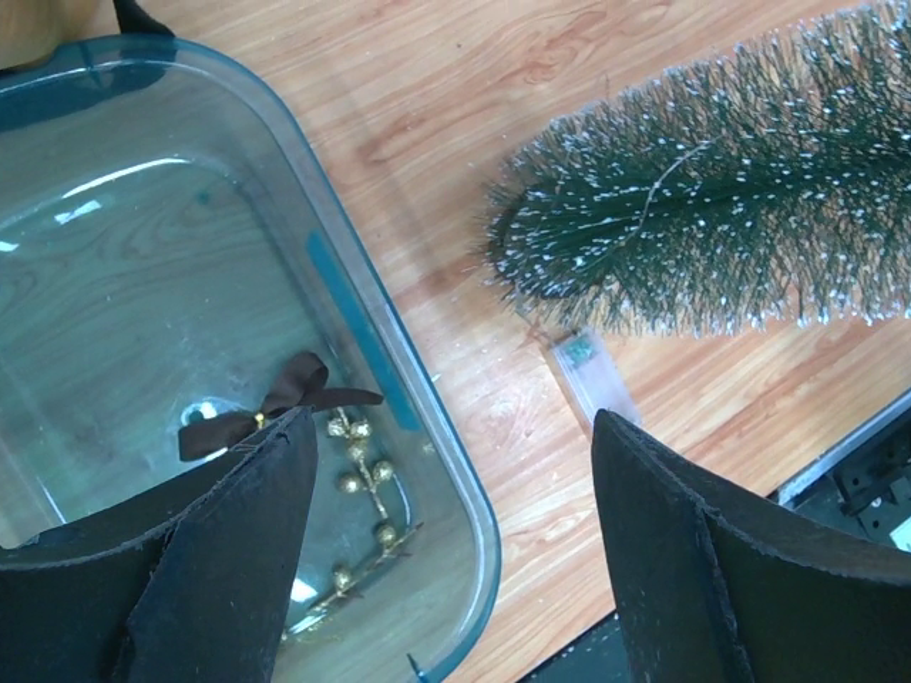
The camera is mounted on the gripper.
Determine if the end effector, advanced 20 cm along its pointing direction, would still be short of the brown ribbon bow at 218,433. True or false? False
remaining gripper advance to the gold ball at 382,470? Roughly 10.4 cm
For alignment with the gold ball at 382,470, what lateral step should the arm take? 4.7 cm left
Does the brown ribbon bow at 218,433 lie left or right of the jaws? Left
